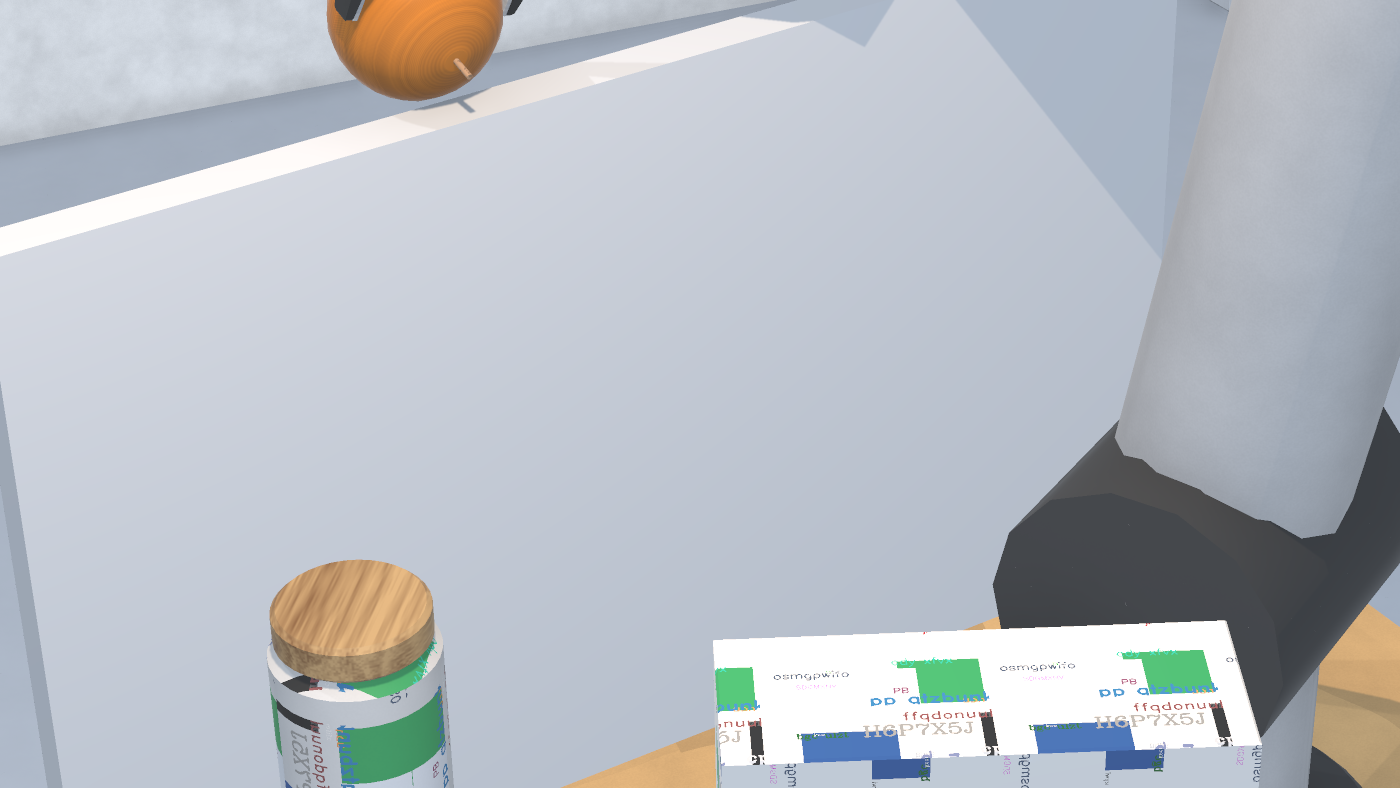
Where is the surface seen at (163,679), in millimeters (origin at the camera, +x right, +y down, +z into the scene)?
(-210, 112, 1316)

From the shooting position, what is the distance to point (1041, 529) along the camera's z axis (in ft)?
3.77

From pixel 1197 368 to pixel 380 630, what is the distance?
0.982ft

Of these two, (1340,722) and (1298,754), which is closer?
(1298,754)

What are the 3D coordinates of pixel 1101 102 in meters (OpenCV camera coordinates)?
(0.172, -0.125, 1.444)

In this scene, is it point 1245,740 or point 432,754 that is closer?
point 1245,740

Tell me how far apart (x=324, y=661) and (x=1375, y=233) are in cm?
38.9

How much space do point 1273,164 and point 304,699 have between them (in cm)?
38.8

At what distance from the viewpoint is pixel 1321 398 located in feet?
3.60

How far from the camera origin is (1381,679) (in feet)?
4.54

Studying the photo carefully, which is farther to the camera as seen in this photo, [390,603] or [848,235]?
[848,235]

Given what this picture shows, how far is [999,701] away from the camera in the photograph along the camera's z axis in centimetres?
100.3

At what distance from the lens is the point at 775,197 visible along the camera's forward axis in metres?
1.37

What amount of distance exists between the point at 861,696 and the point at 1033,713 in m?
0.05

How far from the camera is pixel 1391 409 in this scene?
3208 millimetres

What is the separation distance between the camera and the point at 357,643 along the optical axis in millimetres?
1172

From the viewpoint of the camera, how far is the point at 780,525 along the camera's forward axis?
1.46 m
